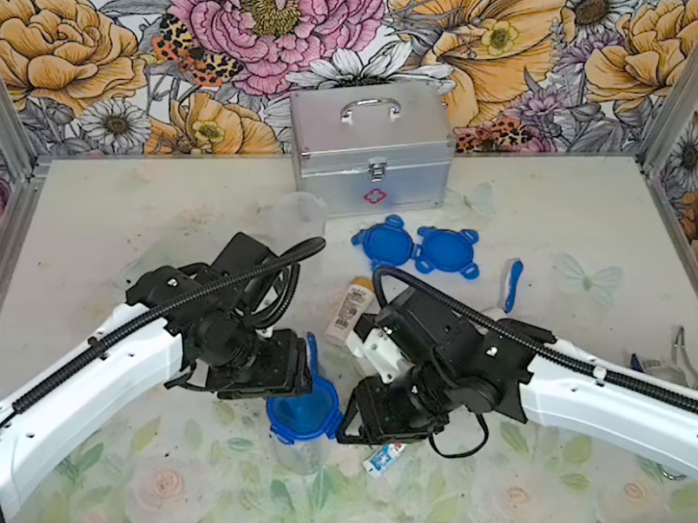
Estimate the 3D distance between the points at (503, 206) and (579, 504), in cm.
51.7
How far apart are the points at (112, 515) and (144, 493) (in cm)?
4.5
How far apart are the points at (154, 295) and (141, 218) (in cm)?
61.8
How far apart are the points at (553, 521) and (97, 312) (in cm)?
70.4
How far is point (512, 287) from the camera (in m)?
1.043
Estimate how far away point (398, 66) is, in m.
1.125
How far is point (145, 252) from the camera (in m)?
1.107
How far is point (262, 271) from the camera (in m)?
0.661
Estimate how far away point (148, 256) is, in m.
1.105
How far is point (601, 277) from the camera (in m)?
1.071
